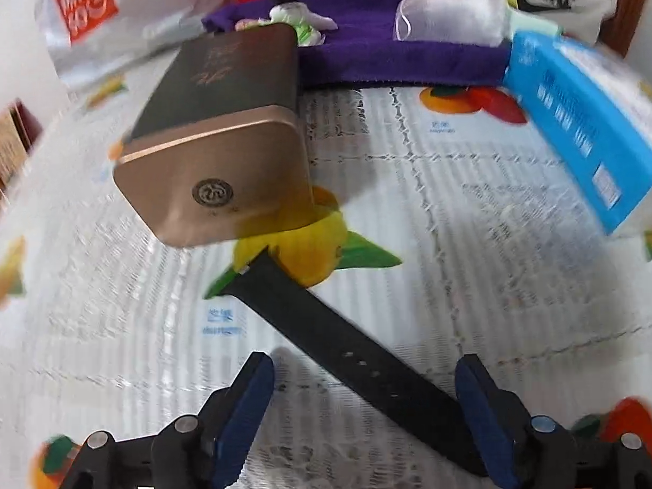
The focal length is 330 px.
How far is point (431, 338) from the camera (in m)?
0.13
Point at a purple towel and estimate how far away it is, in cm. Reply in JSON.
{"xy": [356, 54], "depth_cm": 18.3}
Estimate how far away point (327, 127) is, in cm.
19.0
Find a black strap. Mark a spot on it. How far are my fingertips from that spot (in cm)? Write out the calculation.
Where the fingertips would meet: pixel (363, 360), depth ≈ 13.1 cm
Black strap: pixel (395, 389), depth ≈ 11.7 cm
Ahead = object depth - fingertip depth = 11.7 - 13.1 = -1.4 cm
Right of the fingertips ≈ 1.2 cm
Down from the fingertips ≈ 0.8 cm
Distance = √(ahead² + right² + down²) = √((-1.4)² + 1.2² + 0.8²) = 2.0 cm
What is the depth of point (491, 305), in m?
0.13
